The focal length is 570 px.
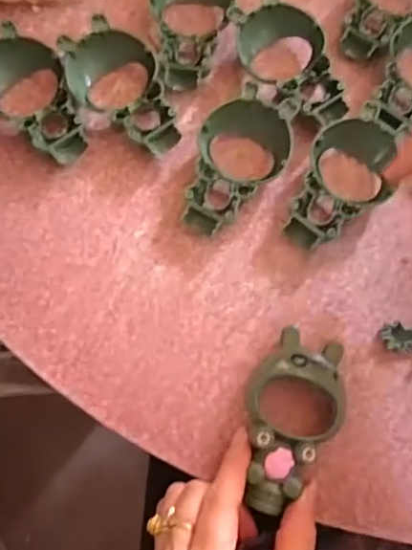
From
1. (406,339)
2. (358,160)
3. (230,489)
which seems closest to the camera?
(230,489)

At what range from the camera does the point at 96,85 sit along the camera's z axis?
1.308 ft

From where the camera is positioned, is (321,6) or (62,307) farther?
(321,6)

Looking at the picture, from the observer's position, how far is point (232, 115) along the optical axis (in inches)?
14.71

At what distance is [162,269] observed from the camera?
1.213 feet

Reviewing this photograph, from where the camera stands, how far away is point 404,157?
12.34 inches

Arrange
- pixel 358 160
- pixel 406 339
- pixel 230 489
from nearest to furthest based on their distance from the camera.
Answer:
pixel 230 489
pixel 406 339
pixel 358 160

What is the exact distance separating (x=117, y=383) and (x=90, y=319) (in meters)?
0.043

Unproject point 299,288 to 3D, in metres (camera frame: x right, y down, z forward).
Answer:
(0.061, 0.008, 0.366)

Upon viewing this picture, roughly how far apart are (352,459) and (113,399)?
0.149 m

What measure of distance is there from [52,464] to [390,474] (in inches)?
35.63

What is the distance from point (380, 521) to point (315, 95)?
0.279 meters

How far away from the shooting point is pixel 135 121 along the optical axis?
392 mm

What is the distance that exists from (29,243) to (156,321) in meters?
0.099

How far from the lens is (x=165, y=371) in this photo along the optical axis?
0.356 metres

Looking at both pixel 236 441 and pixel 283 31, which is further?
pixel 283 31

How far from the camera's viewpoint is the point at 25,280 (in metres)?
0.370

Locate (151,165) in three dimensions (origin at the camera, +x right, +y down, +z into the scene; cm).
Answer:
(-3.7, -7.5, 38.6)

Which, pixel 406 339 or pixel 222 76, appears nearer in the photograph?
pixel 406 339

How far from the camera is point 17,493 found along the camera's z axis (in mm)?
1100

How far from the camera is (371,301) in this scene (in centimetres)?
36.3

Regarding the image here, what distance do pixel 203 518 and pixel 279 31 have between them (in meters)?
0.319

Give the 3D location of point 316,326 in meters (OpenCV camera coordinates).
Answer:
(0.071, 0.033, 0.360)
